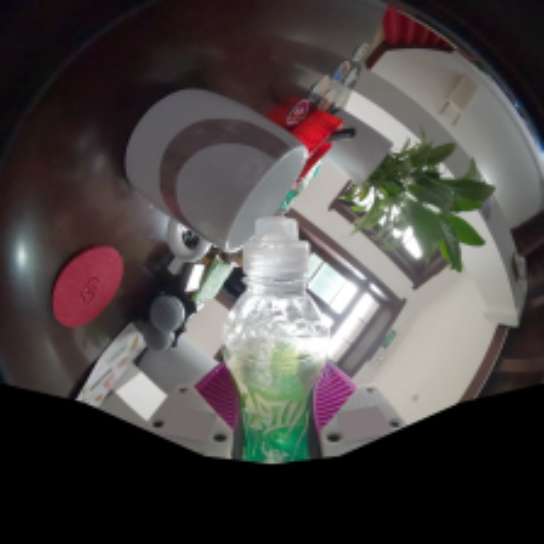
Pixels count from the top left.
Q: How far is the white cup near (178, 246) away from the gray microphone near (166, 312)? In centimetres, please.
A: 14.9
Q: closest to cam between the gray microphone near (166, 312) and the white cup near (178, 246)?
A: white cup
